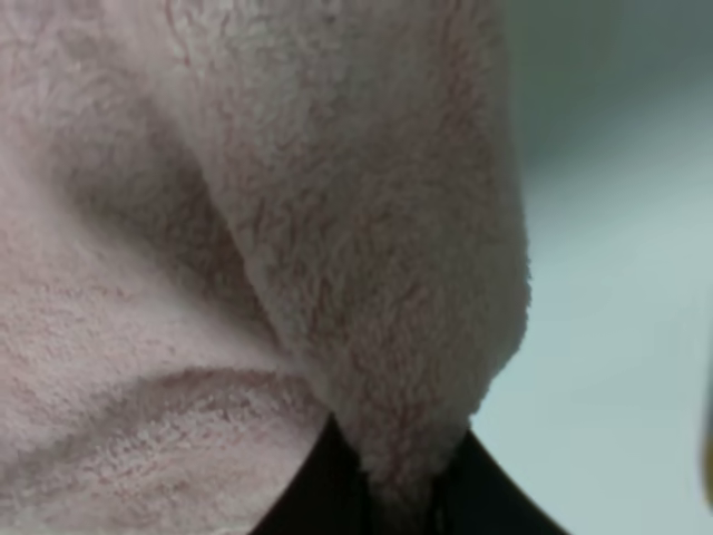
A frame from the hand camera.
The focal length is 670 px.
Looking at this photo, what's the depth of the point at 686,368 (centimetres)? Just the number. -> 18.3
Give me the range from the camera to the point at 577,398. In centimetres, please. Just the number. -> 18.4
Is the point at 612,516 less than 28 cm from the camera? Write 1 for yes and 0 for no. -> 1
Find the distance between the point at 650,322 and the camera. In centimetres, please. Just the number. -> 17.8
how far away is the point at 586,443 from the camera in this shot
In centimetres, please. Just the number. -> 18.8
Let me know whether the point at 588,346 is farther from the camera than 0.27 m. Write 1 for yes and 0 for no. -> 0
